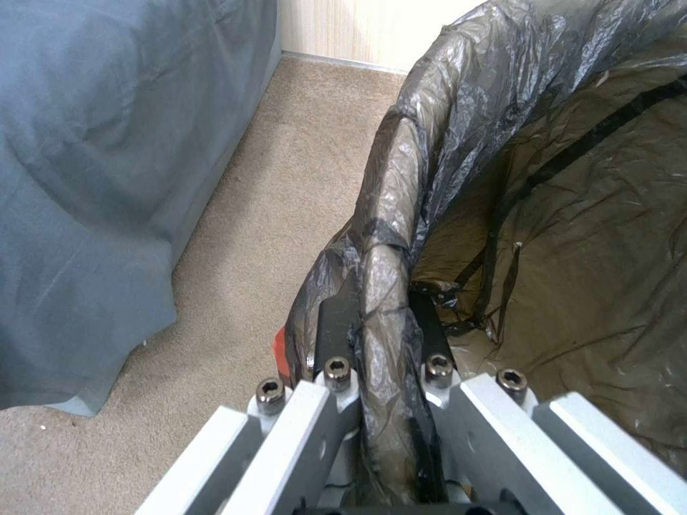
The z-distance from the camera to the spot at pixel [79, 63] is 12.8 in.
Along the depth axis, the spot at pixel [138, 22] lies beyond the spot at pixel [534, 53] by 8.6 in.
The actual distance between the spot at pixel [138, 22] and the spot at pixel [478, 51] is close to 15.1 in.
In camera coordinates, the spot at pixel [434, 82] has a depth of 5.5 in.
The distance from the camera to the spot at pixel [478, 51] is 5.8 in.
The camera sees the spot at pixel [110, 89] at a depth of 13.5 in.
